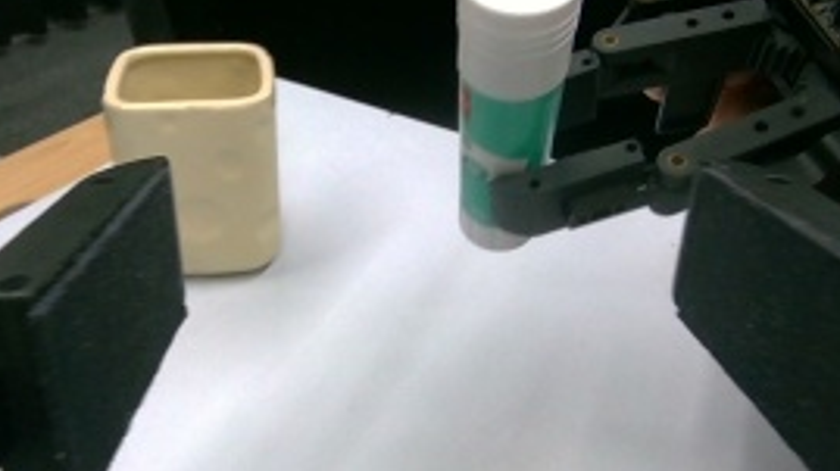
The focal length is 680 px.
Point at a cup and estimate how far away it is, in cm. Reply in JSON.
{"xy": [195, 173], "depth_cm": 33.4}
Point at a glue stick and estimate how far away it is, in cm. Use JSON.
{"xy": [516, 88], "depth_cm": 15.2}
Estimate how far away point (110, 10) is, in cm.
252.8
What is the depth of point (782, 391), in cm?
8.0
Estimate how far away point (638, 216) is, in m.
0.447
